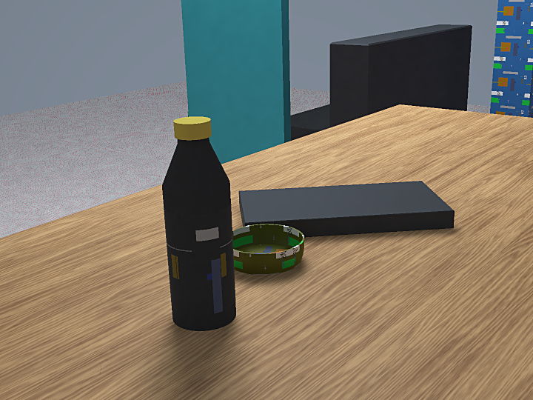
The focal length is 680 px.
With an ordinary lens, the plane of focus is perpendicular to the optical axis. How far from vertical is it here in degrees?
18
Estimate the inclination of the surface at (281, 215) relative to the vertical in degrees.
90
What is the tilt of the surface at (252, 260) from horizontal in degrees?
87
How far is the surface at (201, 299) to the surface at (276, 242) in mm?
198
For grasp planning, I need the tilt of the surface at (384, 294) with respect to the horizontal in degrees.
0
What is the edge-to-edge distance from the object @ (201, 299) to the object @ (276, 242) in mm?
62
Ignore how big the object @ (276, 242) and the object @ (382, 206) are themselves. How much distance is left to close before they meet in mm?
14
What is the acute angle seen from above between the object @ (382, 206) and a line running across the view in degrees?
5
